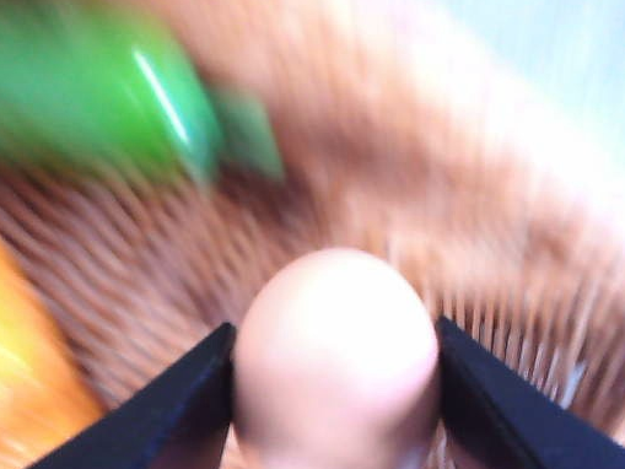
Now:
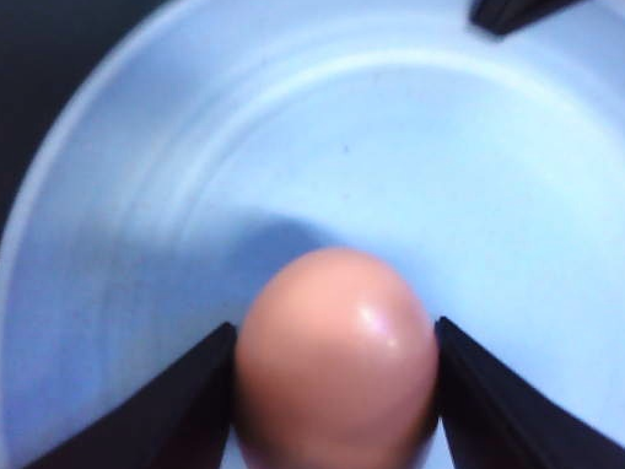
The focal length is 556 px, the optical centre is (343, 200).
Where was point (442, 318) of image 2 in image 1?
on the gripper
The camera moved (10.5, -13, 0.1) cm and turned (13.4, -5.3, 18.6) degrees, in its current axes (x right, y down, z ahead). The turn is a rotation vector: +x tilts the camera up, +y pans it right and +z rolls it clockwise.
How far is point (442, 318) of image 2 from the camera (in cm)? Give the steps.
In image 1: it moves with the camera, so can't triangulate
Estimated depth ≈ 12.7 cm
